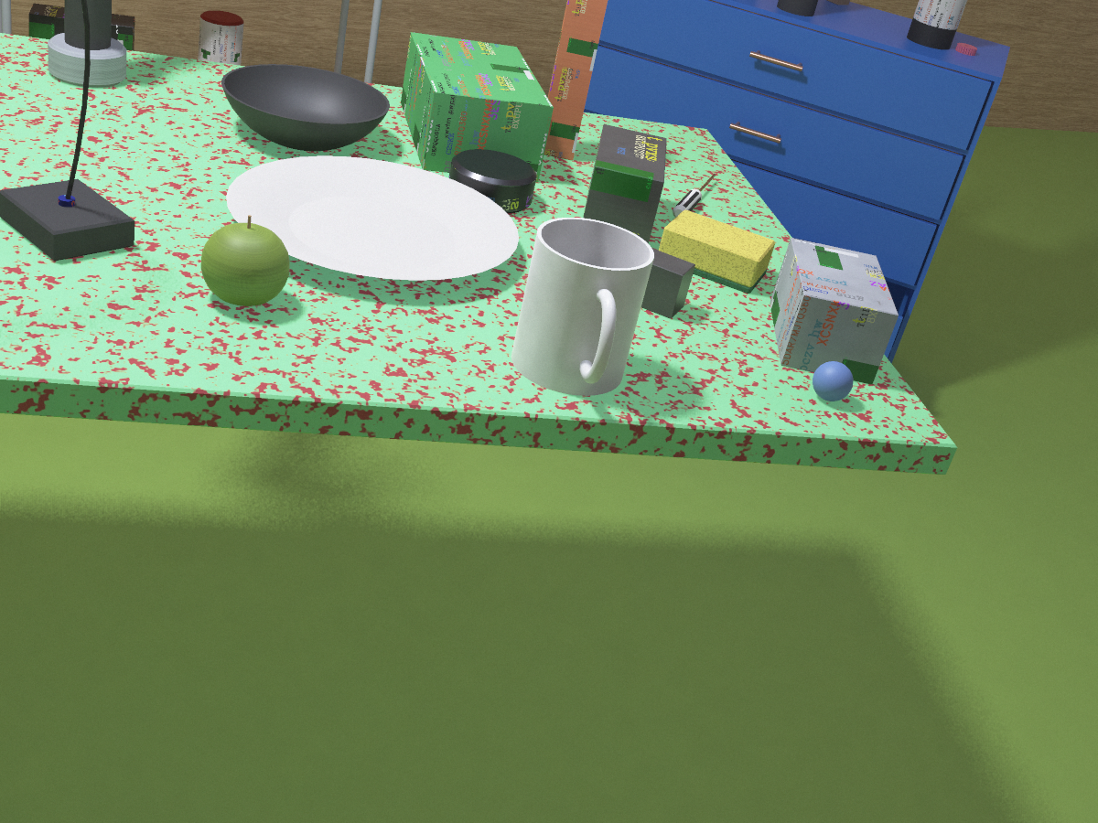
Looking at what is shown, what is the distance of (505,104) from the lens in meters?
1.273

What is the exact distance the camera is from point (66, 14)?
50.61 inches

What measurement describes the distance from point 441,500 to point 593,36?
1031mm

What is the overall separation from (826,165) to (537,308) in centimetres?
177.0

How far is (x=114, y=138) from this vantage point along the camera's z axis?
120.6 cm

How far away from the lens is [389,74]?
153.93 inches

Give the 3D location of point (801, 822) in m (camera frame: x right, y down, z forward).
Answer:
(0.341, 0.554, 1.714)

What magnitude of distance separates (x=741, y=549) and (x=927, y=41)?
108.0 centimetres

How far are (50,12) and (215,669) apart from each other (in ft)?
3.708

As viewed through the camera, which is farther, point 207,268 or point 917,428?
point 917,428

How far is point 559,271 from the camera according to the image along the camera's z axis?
91.9 centimetres

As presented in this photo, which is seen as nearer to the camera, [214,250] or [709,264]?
[214,250]

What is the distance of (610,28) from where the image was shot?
260.4cm

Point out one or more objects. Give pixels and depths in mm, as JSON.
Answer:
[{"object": "box", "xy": [832, 309], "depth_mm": 1045}, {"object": "can", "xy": [496, 177], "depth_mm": 1218}]

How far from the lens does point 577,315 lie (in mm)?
929

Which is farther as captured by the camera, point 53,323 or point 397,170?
point 397,170

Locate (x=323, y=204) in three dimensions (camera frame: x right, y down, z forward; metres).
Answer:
(-0.206, -0.189, 1.162)

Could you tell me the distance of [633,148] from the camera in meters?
1.257
